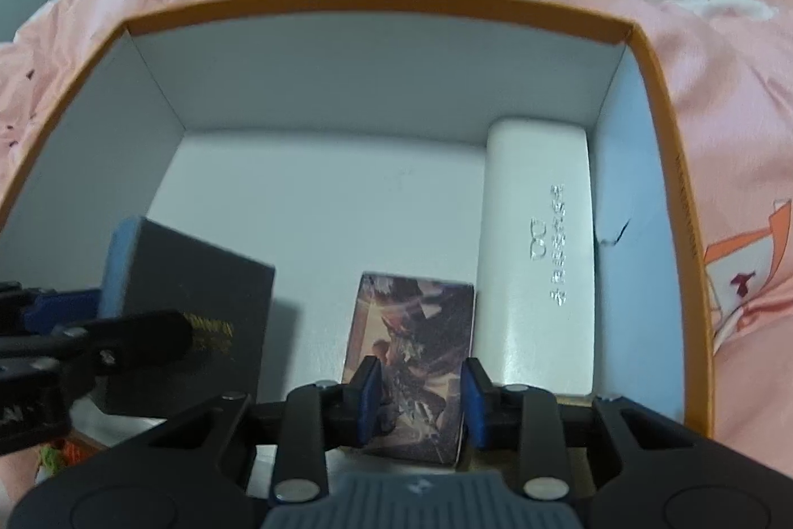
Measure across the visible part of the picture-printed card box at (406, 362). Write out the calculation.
Real size: about 8.7 cm
Edges: (394, 460), (417, 277)
Size in the image = sqrt((417 - 394)^2 + (460 - 277)^2) = 184 px
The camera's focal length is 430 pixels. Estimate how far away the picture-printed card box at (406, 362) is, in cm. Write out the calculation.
Distance = focal length * real size / size in the image = 430 * 8.7 / 184 = 20.3 cm
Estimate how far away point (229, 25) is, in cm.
19.2
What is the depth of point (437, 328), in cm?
19.9
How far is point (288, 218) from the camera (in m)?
0.253
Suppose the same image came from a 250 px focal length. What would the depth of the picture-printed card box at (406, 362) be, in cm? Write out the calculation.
Distance = focal length * real size / size in the image = 250 * 8.7 / 184 = 11.8 cm
